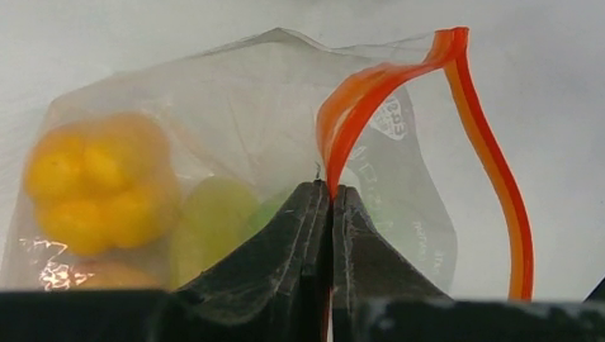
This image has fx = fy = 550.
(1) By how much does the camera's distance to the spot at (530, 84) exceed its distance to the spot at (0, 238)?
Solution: 21.0 cm
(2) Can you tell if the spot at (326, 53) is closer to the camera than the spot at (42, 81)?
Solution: no
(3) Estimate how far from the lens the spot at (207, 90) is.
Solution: 37.1 cm
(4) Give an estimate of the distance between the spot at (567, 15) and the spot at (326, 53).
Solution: 32.7 cm
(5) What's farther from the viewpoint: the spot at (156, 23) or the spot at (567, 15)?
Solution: the spot at (567, 15)
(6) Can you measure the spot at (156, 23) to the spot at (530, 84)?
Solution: 35.4 cm
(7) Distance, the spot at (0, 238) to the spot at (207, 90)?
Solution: 14.6 cm
